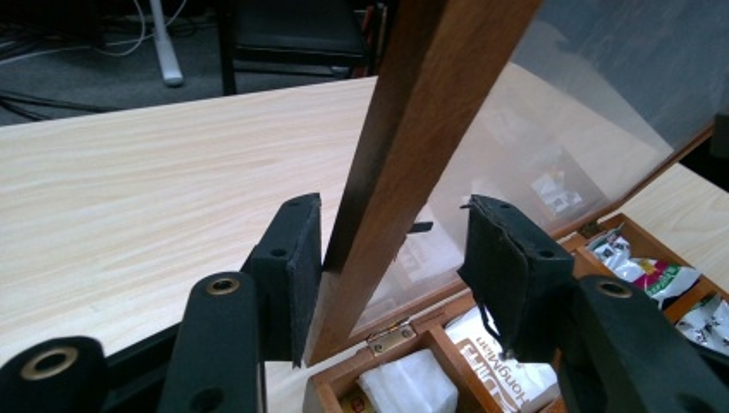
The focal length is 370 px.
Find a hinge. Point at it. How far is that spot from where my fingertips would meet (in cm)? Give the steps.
Where the fingertips would meet: pixel (396, 231), depth: about 11.4 cm
Hinge: pixel (384, 339), depth: about 17.8 cm
Forward = object depth - fingertip depth = 17.8 - 11.4 = 6.4 cm
Right of the fingertips: about 0.0 cm
Down from the fingertips: about 5.6 cm
Distance = sqrt(forward^2 + right^2 + down^2) = sqrt(6.4^2 + 0.0^2 + 5.6^2) = 8.5 cm
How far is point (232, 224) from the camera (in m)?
0.27
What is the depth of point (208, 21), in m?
1.79
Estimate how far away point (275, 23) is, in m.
1.02
